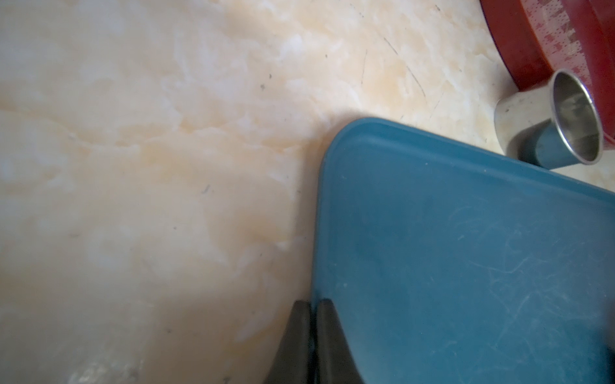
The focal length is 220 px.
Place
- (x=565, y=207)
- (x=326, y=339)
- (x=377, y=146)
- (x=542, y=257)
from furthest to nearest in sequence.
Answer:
(x=565, y=207)
(x=542, y=257)
(x=377, y=146)
(x=326, y=339)

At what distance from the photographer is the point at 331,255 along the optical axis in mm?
106

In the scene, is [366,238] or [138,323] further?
[366,238]

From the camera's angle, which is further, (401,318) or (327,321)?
(401,318)

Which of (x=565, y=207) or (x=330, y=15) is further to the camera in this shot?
(x=565, y=207)

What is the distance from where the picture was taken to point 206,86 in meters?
0.10

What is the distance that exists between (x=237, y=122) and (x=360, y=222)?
76 mm

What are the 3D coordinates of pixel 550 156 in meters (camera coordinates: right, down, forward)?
(0.180, -0.025, 0.158)

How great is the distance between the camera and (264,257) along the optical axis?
0.10 meters

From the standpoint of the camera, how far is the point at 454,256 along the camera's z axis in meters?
0.13

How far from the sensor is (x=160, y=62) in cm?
9.5

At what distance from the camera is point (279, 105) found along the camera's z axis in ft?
0.36

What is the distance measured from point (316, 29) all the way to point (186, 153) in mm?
100

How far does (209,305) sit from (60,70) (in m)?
0.10

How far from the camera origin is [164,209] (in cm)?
8.7

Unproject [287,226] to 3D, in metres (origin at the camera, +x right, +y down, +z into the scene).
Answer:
(-0.009, 0.015, 0.102)

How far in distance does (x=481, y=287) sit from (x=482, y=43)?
0.20 metres

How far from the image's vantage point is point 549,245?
161 mm

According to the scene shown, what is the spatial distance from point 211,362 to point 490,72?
10.85 inches

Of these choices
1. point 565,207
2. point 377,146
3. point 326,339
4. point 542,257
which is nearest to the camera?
point 326,339

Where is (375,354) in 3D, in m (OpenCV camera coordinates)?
(0.032, 0.072, 0.103)

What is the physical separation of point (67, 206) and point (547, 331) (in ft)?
0.86

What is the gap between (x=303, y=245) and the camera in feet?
0.34
